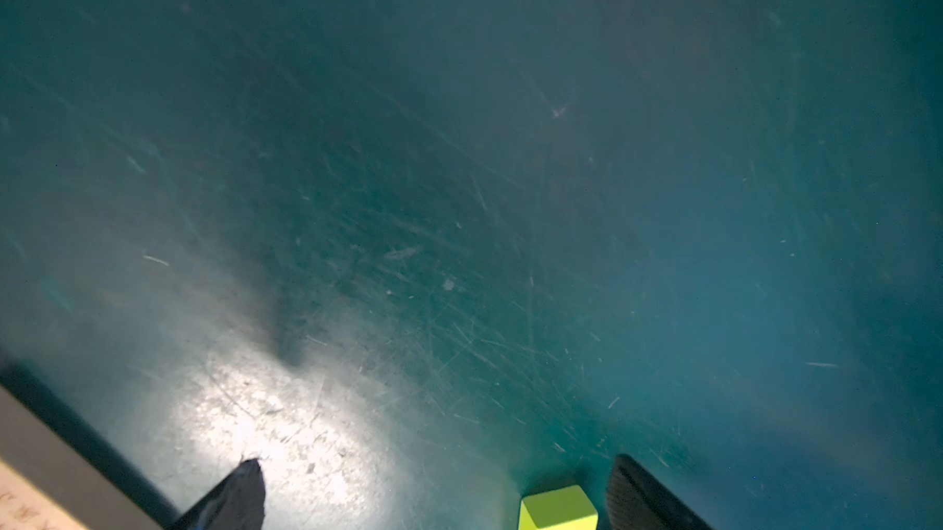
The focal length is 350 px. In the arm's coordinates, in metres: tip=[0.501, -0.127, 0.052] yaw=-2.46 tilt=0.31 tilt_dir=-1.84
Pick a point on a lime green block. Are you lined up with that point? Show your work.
Lime green block: pixel (558, 517)
Spot straight below the gripper: (415, 369)
Gap right in the picture ≈ 0.059 m
Gap up in the picture ≈ -0.072 m
Picture right, in the arm's axes = (cos(yaw), sin(yaw)) = (cos(-2.46), sin(-2.46)) = (-0.777, -0.630)
Picture up, in the arm's axes = (-sin(yaw), cos(yaw)) = (0.630, -0.777)
Move = gap right × picture right + gap up × picture up = 0.059 × (-0.777, -0.630) + (-0.072) × (0.630, -0.777) = (-0.091, 0.019) m
Target = tip + move = (0.501, -0.127) + (-0.091, 0.019) = (0.410, -0.108) m
Distance to move = √((-0.091)² + 0.019²) = 0.093 m
Lined up (within 0.02 m)? 0.093 ≥ 0.02, so no
